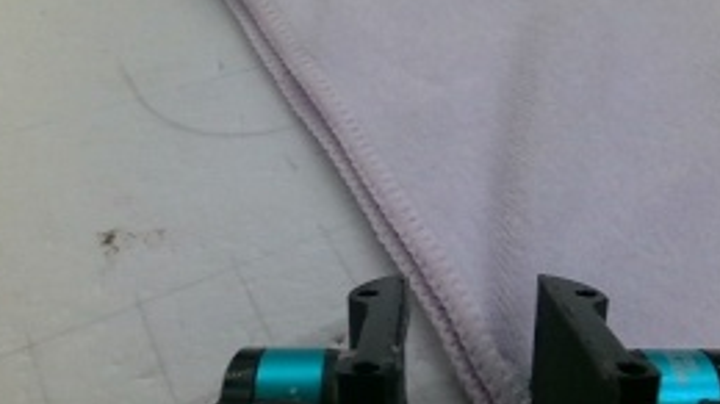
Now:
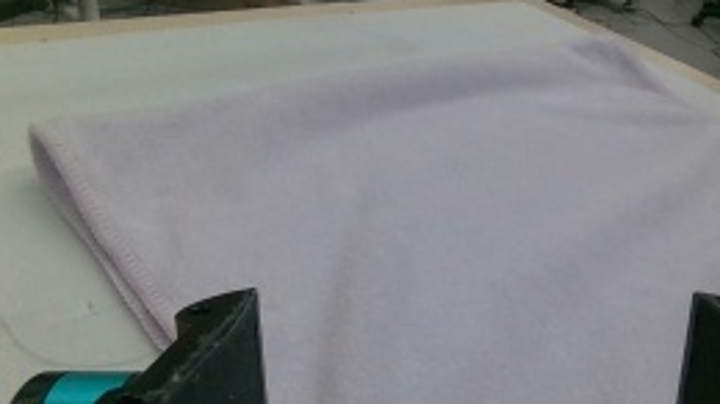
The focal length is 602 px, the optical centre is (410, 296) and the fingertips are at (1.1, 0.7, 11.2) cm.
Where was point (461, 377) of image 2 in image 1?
[675, 187]
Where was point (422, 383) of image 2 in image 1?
[623, 188]
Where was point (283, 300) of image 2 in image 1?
[450, 72]
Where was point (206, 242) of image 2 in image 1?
out of view
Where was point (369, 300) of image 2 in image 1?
[559, 81]
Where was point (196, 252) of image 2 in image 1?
[347, 5]
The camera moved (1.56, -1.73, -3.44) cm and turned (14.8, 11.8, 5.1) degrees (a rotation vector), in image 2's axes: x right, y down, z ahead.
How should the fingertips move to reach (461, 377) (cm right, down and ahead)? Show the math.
Same point in image 1: (675, 187)
Lens distortion: small
With the camera's turn undone = (675, 187) rotated by (-14.8, -11.8, -5.1) degrees = (531, 330)
Disparity in x = 531 − 461 = 70 px
Pixels from centre = 531 − 410 = 121 px
Depth = (focal length × move right − pixels from centre × move ahead) / disparity = (602 × 1.56 − 121 × (-3.44)) / 70 = (939.12 − (-416.24)) / 70 = 1355.36 / 70 = 19.4 cm
Right of the camera = (x − centre x) × depth / focal length = (461 − 410) × 19.4 / 602 = 1.6 cm
Down from the camera = (y − centre y) × depth / focal length = (377 − 296) × 19.4 / 602 = 2.6 cm
Offset = (right, down, depth) − fingertips = (1.6, 2.6, 19.4) − (1.1, 0.7, 11.2) = (0.5, 1.9, 8.2) cm
Is that point where the fingertips would close? no
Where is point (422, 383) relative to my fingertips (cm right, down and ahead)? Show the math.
Same point in image 1: (623, 188)
Lens distortion: small
With the camera's turn undone = (623, 188) rotated by (-14.8, -11.8, -5.1) degrees = (486, 334)
Disparity in x = 486 − 422 = 64 px
Pixels from centre = 486 − 410 = 76 px
Depth = (focal length × move right − pixels from centre × move ahead) / disparity = (602 × 1.56 − 76 × (-3.44)) / 64 = (939.12 − (-261.44)) / 64 = 1200.56 / 64 = 18.8 cm
Right of the camera = (x − centre x) × depth / focal length = (422 − 410) × 18.8 / 602 = 0.4 cm
Down from the camera = (y − centre y) × depth / focal length = (383 − 296) × 18.8 / 602 = 2.7 cm
Offset = (right, down, depth) − fingertips = (0.4, 2.7, 18.8) − (1.1, 0.7, 11.2) = (-0.7, 2.0, 7.6) cm
Is that point where the fingertips would close? no
